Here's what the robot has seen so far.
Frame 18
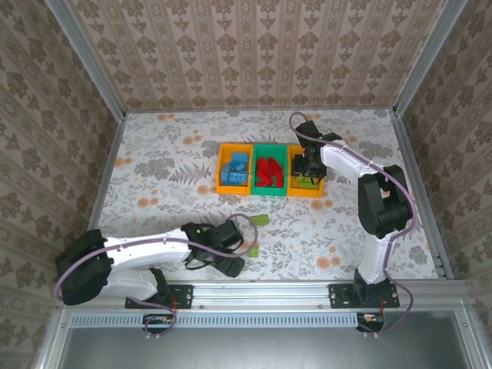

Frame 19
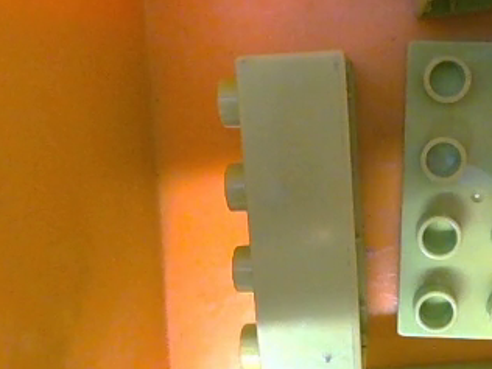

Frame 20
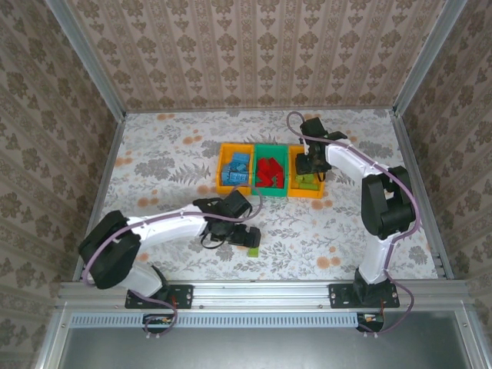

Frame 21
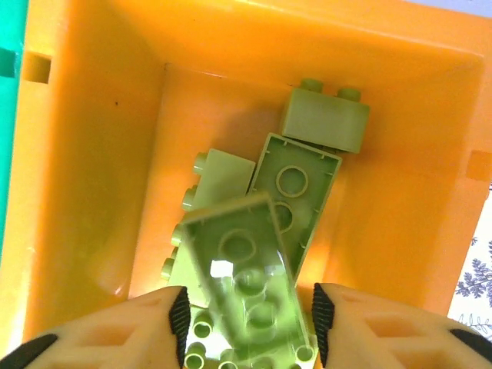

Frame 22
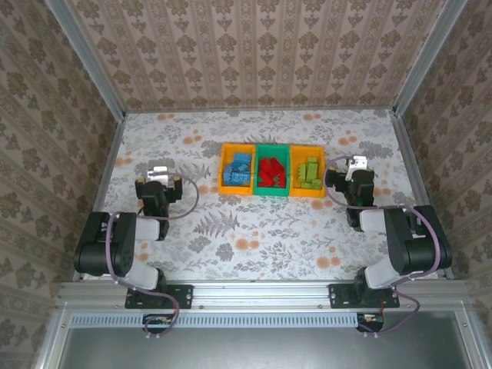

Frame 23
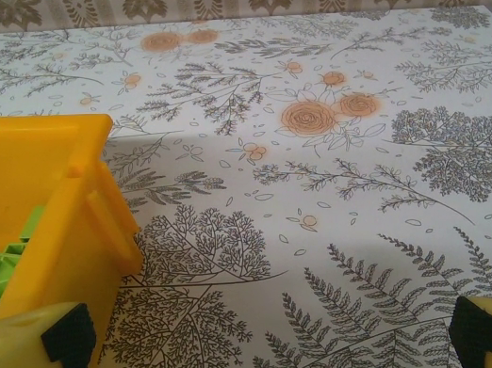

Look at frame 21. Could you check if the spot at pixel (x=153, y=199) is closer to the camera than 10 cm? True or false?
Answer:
False
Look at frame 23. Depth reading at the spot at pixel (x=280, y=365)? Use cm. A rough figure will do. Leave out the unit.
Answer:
16
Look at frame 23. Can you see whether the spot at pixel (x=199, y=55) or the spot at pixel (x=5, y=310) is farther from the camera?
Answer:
spot at pixel (x=199, y=55)
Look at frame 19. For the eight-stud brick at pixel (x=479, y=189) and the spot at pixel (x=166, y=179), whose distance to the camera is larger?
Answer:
spot at pixel (x=166, y=179)
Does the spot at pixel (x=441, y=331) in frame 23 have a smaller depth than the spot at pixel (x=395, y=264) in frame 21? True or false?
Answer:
False
